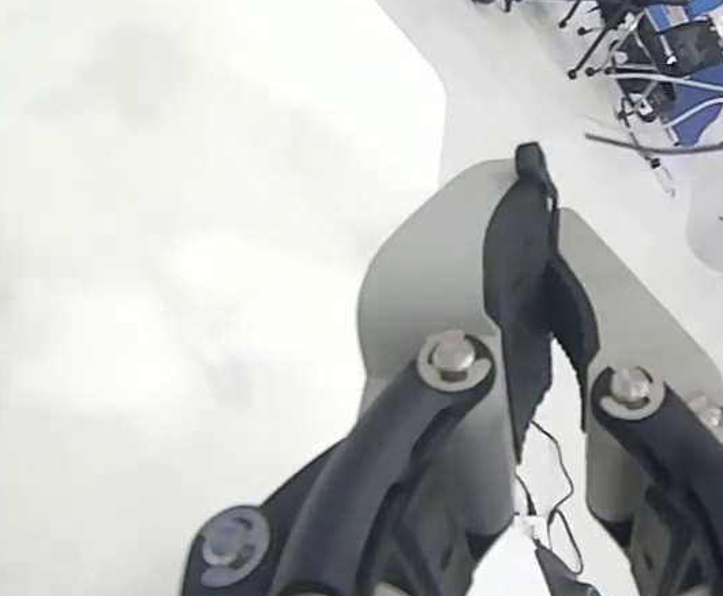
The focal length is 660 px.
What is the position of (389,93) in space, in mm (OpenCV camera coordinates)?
(21, -174, 556)

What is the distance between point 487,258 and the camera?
105mm

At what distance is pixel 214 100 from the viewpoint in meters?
0.401

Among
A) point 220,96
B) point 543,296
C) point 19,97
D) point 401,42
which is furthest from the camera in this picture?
point 401,42

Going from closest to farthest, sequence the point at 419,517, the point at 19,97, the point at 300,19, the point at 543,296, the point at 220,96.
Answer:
the point at 419,517 < the point at 543,296 < the point at 19,97 < the point at 220,96 < the point at 300,19

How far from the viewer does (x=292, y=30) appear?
482 millimetres

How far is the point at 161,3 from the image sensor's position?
393 mm

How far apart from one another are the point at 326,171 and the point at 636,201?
3.473 meters

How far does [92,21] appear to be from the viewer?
1.158ft

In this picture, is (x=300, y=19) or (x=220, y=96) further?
(x=300, y=19)

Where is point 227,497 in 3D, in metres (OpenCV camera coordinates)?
(-0.057, 0.087, 0.323)

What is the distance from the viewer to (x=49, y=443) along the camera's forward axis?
0.278 metres

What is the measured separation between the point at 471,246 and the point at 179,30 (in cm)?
34.8

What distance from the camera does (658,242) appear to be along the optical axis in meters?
3.550

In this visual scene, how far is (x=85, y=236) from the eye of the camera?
31.5 cm

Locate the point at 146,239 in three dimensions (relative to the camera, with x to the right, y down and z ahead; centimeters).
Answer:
(-9.8, -2.8, 33.7)

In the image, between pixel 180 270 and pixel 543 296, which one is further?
pixel 180 270

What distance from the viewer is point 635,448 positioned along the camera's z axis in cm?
8.0

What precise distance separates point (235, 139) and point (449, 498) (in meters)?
0.345

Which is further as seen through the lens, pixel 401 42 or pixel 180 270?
pixel 401 42

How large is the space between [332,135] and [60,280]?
0.738 ft

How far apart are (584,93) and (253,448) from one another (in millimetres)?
3659

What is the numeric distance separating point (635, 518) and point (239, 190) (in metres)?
0.335
